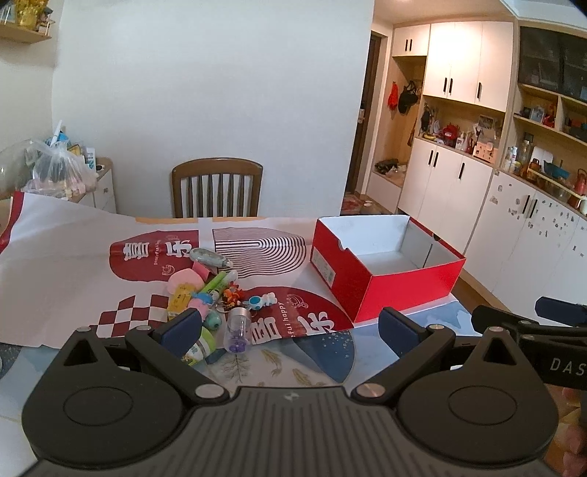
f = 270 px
Is point (420, 213) less than 4.9 metres away from where the picture was taken?
Yes
How far back from the lens is point (443, 51)? Give it in meters. Digits only.
1.79
i need the depth for point (323, 252)
Give it in meters. Digits only.
0.56
What's the distance from my viewpoint to point (378, 86)? Give it in meters. Digits only.
2.74
What distance separates point (186, 54) from the camera? Give it in meters. Digits only.
0.97
